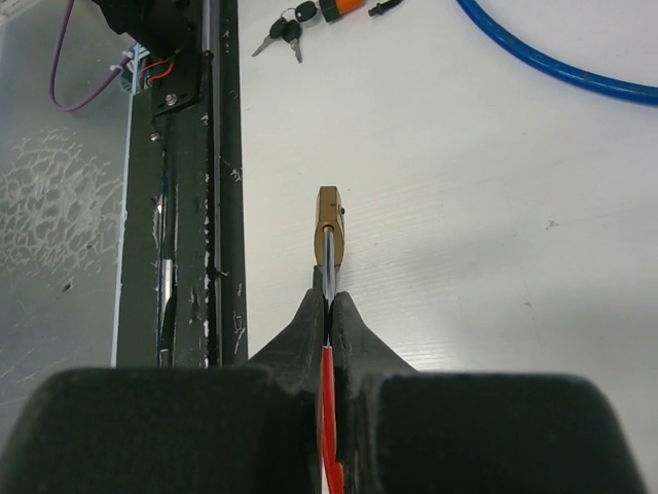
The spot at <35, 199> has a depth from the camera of 22.1 in.
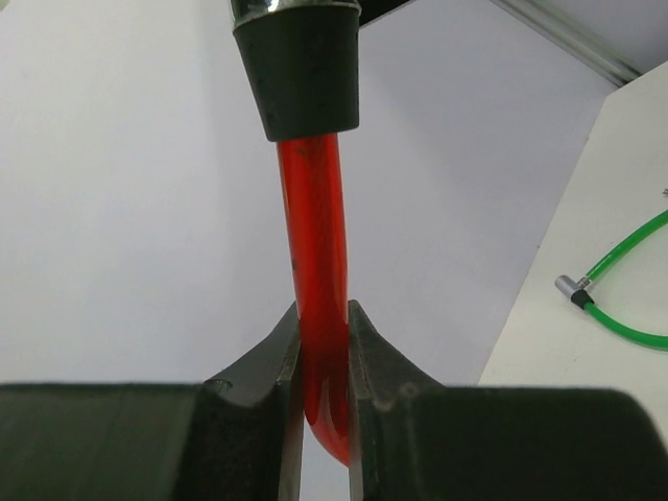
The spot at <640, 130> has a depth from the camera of 23.8 in.
